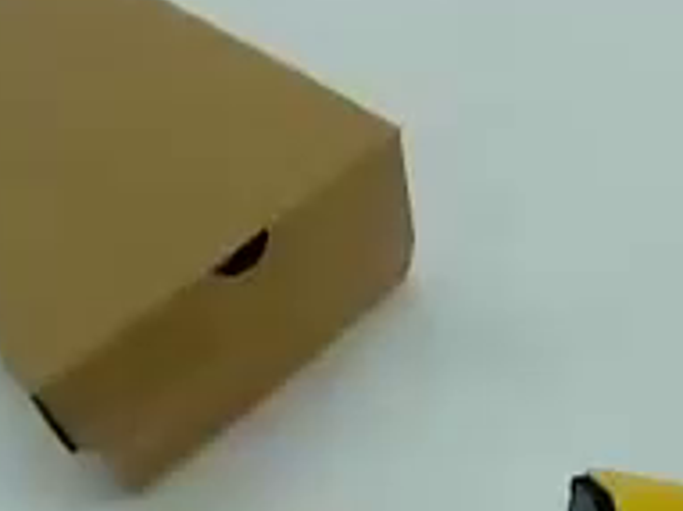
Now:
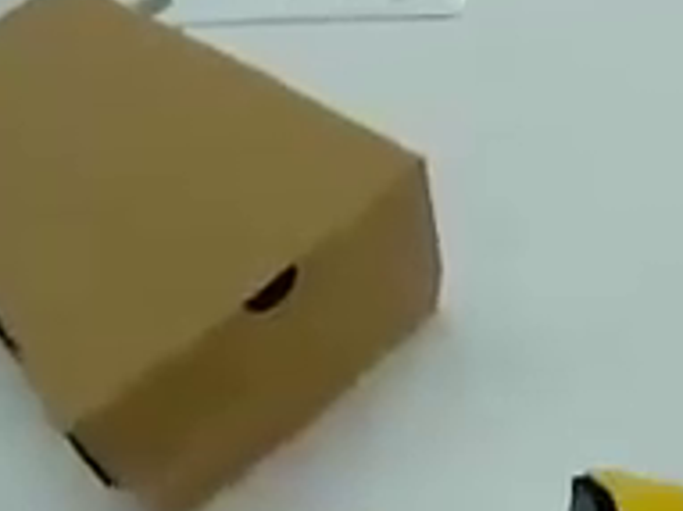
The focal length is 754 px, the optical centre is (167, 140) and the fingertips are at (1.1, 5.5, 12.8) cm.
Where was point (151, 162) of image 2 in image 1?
[124, 123]
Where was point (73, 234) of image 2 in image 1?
[42, 192]
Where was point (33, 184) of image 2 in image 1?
[3, 141]
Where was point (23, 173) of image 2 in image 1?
out of view
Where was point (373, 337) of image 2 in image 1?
[343, 305]
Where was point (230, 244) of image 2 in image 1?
[203, 207]
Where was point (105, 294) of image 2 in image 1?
[73, 254]
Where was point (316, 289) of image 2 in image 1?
[286, 255]
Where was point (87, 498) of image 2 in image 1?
[52, 462]
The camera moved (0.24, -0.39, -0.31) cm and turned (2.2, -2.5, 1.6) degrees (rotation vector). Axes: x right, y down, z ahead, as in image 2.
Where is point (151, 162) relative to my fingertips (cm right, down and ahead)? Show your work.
In image 1: (124, 123)
Lens distortion: small
Corrected for the turn = (124, 123) rotated by (-2.2, 2.5, -1.6) degrees = (157, 153)
Shift in y = 153 - 162 = -9 px, too small to triangulate
Depth by eye: about 30.6 cm
Right of the camera = (x - centre x) * depth / focal length = (151 - 167) * 30.6 / 754 = -0.6 cm
Down from the camera = (y - centre y) * depth / focal length = (162 - 140) * 30.6 / 754 = 0.9 cm
From the fingertips = (right, down, depth) - fingertips = (-0.6, 0.9, 30.6) - (1.1, 5.5, 12.8) = (-1.7, -4.6, 17.8) cm
Is that point where the fingertips would close? no
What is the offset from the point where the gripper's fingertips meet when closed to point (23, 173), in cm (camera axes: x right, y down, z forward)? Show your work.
In image 1: out of view, so can't triangulate
Depth by eye: about 32.8 cm
Right of the camera = (x - centre x) * depth / focal length = (23 - 167) * 32.8 / 754 = -6.3 cm
Down from the camera = (y - centre y) * depth / focal length = (173 - 140) * 32.8 / 754 = 1.4 cm
From the fingertips = (right, down, depth) - fingertips = (-6.3, 1.4, 32.8) - (1.1, 5.5, 12.8) = (-7.4, -4.1, 20.0) cm
Is that point where the fingertips would close? no
